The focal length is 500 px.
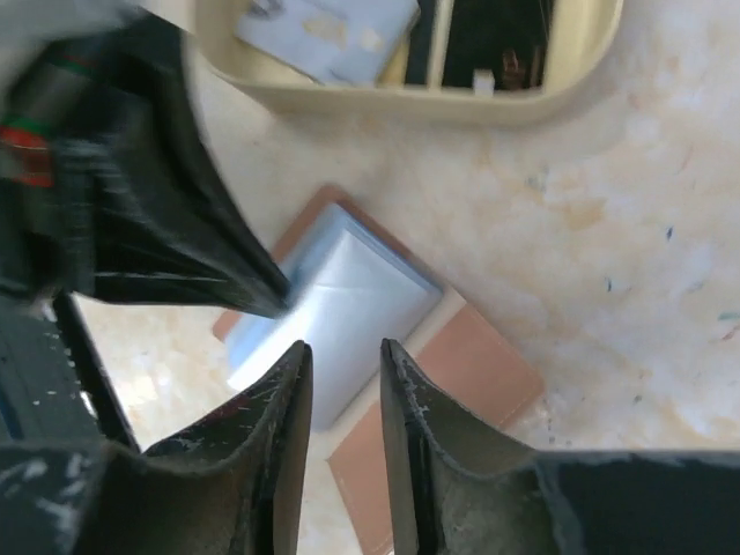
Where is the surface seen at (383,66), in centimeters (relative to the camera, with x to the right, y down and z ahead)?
(0.6, -10.1, 24.1)

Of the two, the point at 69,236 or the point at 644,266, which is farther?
the point at 644,266

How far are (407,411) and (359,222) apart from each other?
156mm

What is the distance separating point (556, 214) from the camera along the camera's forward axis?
0.24 m

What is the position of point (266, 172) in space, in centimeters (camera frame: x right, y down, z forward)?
(-5.7, -5.7, 27.2)

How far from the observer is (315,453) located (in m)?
0.27

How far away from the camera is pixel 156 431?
0.29m

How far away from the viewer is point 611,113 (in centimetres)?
23.2

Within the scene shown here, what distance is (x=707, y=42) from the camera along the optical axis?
223mm

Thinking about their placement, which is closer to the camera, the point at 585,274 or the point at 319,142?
the point at 585,274

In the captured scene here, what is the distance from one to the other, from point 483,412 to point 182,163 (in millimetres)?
167

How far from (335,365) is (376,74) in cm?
14.1

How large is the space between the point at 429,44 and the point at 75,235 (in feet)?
0.58

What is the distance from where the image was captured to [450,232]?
249 millimetres

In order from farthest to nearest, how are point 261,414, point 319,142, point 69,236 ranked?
1. point 319,142
2. point 69,236
3. point 261,414

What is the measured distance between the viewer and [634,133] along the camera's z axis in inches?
9.04

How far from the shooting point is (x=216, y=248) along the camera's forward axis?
18.4 cm

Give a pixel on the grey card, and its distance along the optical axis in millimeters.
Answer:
(332, 29), 248 millimeters

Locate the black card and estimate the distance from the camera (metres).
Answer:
[494,35], 0.234 metres
